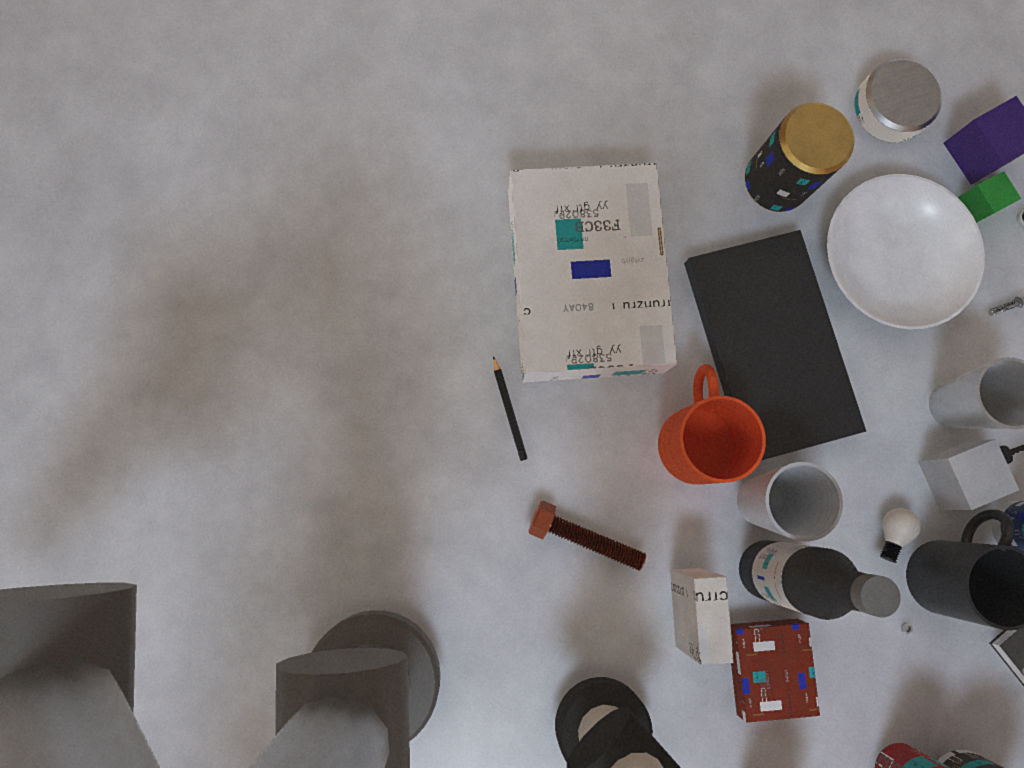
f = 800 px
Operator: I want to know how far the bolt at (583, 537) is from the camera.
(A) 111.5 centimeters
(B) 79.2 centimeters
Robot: (B)
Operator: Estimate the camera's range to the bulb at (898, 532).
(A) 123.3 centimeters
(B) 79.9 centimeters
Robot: (B)
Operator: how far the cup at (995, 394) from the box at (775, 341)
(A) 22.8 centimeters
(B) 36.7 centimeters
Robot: (A)
